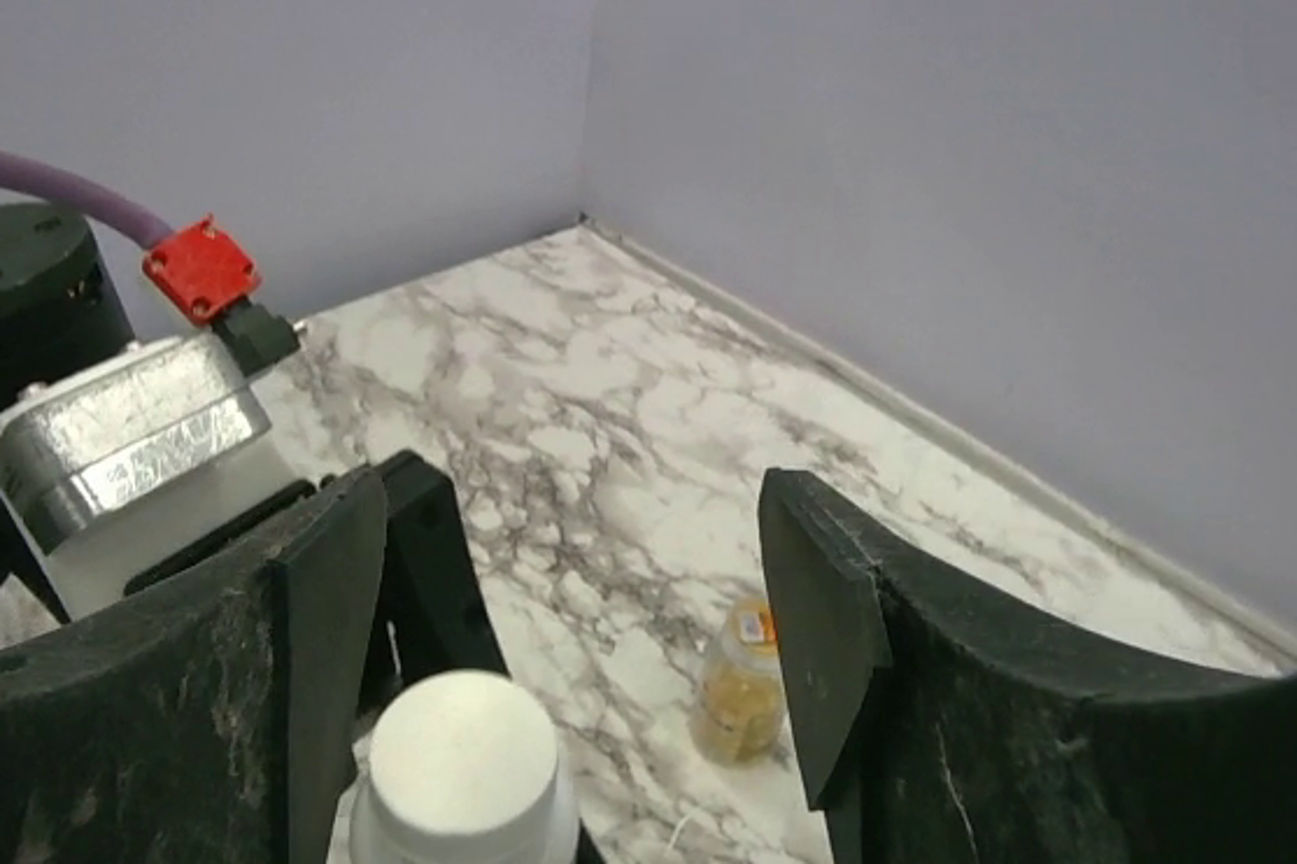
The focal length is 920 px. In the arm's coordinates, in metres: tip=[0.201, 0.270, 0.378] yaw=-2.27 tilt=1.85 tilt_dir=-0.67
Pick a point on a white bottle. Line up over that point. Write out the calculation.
White bottle: at (466, 811)
Spot straight below the gripper: (541, 748)
Error right in the picture ≈ -0.014 m
Error up in the picture ≈ -0.014 m
Picture right, in the arm's axes = (cos(yaw), sin(yaw)) = (cos(-2.27), sin(-2.27)) = (-0.644, -0.765)
Picture up, in the arm's axes = (-sin(yaw), cos(yaw)) = (0.765, -0.644)
Move = error right × picture right + error up × picture up = -0.014 × (-0.644, -0.765) + (-0.014) × (0.765, -0.644) = (-0.002, 0.020) m
Goal = tip + move = (0.201, 0.270) + (-0.002, 0.020) = (0.199, 0.290) m
Distance to move = √((-0.002)² + 0.020²) = 0.02010 m
Already lined up (within 0.02 m)? 0.02010 ≥ 0.02, so no
